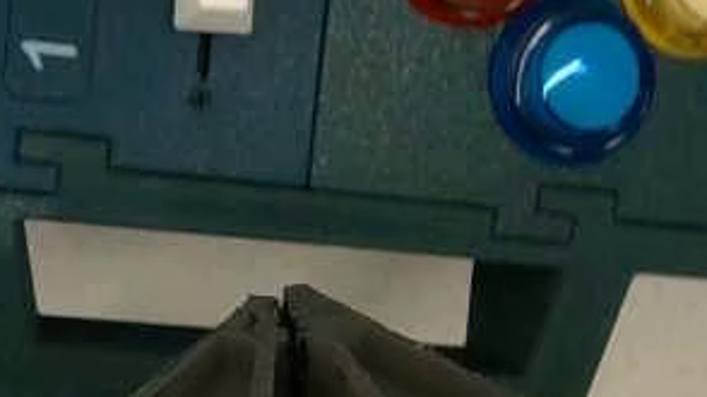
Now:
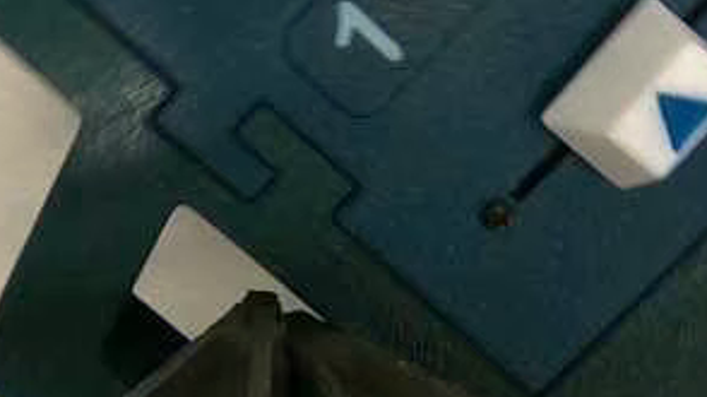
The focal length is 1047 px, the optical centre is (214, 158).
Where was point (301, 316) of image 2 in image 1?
on the gripper
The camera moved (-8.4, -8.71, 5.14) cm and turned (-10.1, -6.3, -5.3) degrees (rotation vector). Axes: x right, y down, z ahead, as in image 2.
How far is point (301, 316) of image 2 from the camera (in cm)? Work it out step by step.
In image 1: it moves with the camera, so can't triangulate
Depth ≈ 12.7 cm
